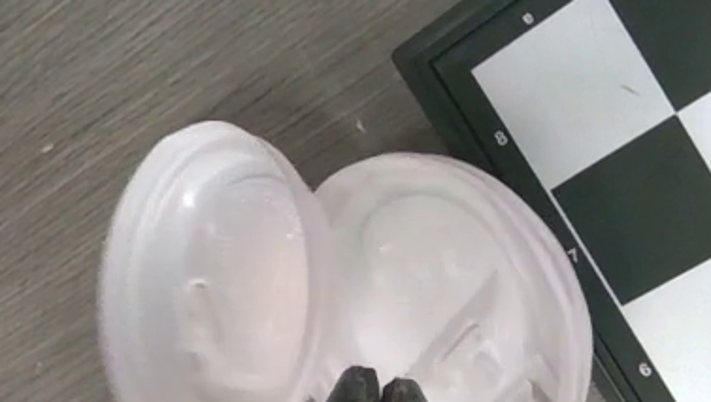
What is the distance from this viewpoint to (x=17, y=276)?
10.99 inches

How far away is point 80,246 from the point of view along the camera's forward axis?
27.0cm

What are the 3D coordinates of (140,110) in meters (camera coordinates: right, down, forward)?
(-0.065, -0.027, 0.257)

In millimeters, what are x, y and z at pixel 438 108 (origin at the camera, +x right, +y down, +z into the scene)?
(22, -23, 212)

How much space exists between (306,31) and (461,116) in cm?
5.7

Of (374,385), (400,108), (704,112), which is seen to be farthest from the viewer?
(400,108)

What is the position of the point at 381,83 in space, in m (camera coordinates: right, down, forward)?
(0.008, -0.032, 0.236)

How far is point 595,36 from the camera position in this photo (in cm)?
19.9

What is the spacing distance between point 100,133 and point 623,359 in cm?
17.1

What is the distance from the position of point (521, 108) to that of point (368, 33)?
53 mm

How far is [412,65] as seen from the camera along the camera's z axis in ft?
0.695

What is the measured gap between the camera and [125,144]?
0.855 feet

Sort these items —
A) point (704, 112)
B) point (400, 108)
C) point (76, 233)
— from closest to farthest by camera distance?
point (704, 112)
point (400, 108)
point (76, 233)

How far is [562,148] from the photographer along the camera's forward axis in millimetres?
204

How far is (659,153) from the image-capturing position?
0.197m

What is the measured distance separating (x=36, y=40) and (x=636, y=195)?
0.609 feet

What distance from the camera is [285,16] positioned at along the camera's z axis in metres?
0.241

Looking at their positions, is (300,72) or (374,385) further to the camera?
(300,72)

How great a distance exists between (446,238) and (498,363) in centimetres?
3.4

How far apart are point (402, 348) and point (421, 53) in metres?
0.075

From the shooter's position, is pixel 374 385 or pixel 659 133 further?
pixel 659 133

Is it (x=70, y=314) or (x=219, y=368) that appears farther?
(x=70, y=314)

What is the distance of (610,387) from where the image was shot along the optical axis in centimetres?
20.9
